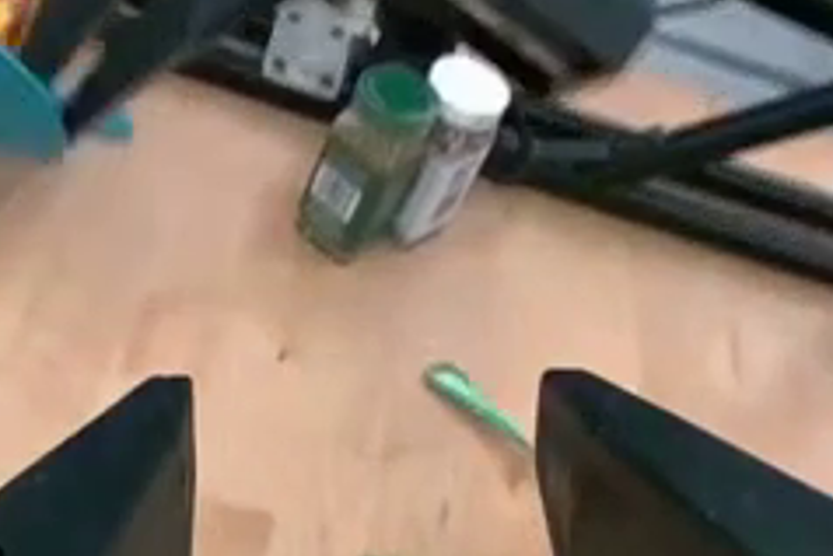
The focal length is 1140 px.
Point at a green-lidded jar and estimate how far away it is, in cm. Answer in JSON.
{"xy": [372, 148], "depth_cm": 58.5}
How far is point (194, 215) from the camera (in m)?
0.636
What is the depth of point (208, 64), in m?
0.711
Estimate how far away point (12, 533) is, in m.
0.072
